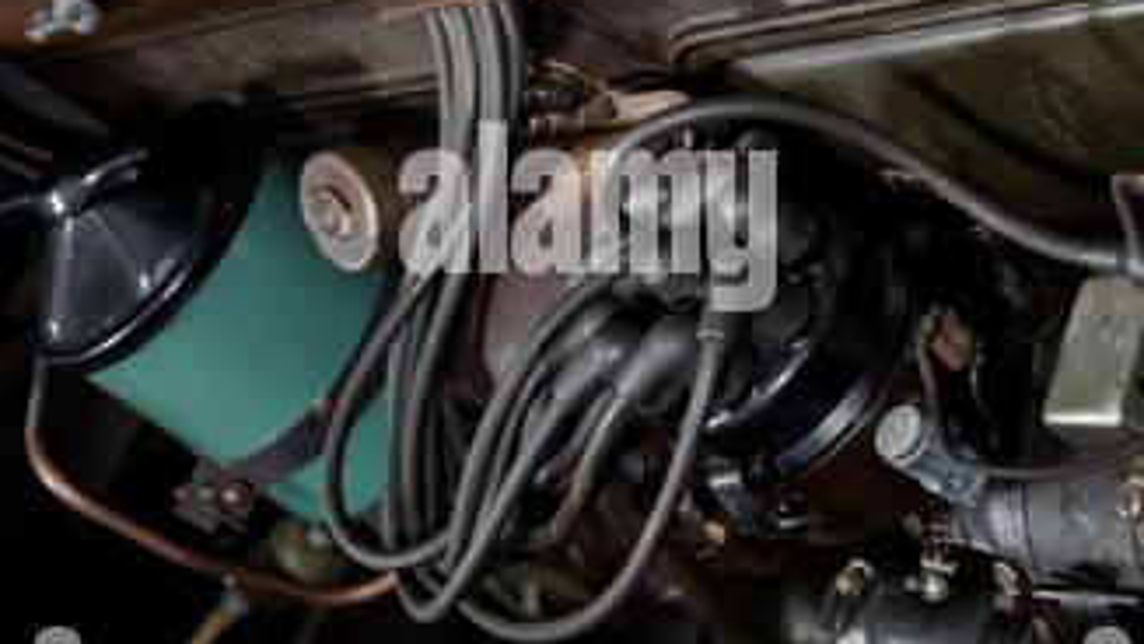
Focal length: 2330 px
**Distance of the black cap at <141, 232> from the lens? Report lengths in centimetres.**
90 centimetres.

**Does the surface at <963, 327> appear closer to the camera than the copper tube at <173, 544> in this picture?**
Yes.

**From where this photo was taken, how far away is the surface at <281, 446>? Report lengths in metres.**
0.93 metres.

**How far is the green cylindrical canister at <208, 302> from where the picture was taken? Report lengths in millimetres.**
899 millimetres.

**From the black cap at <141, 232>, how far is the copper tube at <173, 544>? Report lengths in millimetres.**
178 millimetres.

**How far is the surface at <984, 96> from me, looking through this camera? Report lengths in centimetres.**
83 centimetres.

